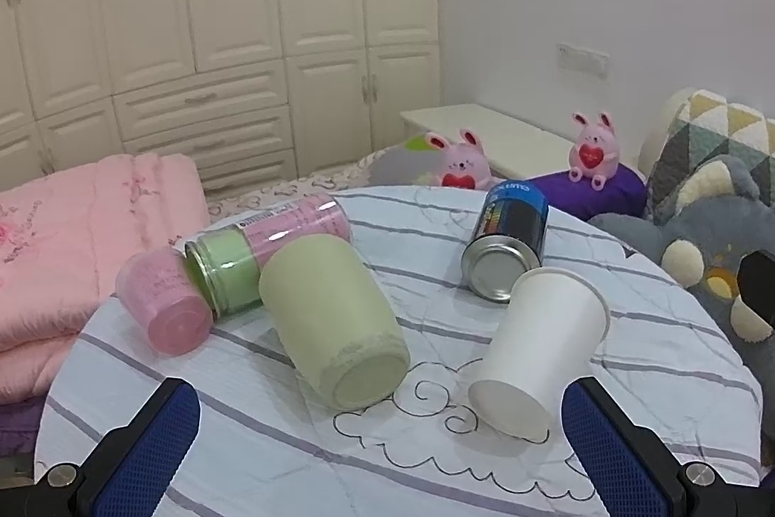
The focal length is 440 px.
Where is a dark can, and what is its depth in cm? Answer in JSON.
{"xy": [507, 241], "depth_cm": 31.8}
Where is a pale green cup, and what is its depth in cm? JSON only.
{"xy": [337, 327], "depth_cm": 24.7}
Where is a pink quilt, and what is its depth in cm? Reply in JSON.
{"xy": [37, 241], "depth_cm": 81.6}
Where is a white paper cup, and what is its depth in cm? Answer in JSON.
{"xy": [555, 325], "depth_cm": 23.1}
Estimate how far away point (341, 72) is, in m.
1.92
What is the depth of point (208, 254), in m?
0.32
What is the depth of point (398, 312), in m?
0.34
